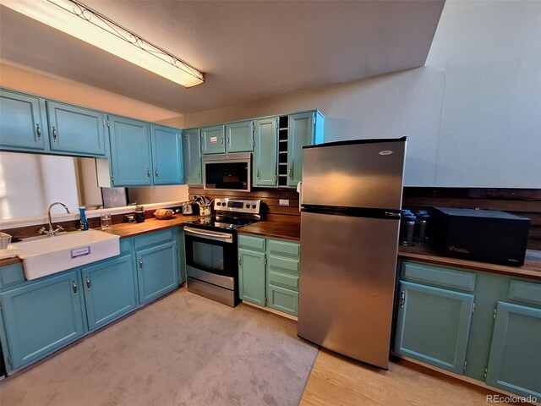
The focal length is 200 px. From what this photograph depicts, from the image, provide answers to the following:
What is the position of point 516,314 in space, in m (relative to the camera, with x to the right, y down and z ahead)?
(1.59, 0.72, 1.30)

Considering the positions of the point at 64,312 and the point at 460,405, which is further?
the point at 64,312

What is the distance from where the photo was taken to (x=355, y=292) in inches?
63.2

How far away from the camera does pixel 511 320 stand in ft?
4.32

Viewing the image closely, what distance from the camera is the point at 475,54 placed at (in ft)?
5.67

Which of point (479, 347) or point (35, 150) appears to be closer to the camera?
point (479, 347)

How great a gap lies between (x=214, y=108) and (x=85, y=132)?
1.65 m

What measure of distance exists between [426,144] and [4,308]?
3709 mm

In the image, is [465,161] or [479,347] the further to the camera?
[465,161]

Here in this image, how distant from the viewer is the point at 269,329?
6.72ft

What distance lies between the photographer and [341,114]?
2309 mm

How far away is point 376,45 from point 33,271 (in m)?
3.16

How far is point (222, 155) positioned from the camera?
109 inches

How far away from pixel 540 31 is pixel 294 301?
9.96 ft

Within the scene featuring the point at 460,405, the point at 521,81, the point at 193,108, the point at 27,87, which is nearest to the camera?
the point at 460,405

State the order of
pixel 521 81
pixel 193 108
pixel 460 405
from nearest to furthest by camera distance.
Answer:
pixel 460 405 < pixel 521 81 < pixel 193 108

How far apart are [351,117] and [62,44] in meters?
2.66

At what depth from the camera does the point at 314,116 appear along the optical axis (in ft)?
7.00

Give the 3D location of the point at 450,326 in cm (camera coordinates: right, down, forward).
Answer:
(131, 90, 147)

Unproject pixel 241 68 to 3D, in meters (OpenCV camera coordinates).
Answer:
(-0.29, -1.32, 1.99)

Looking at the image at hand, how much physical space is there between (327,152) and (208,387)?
1.98m

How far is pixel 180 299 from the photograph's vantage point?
2539mm

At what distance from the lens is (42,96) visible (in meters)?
1.81
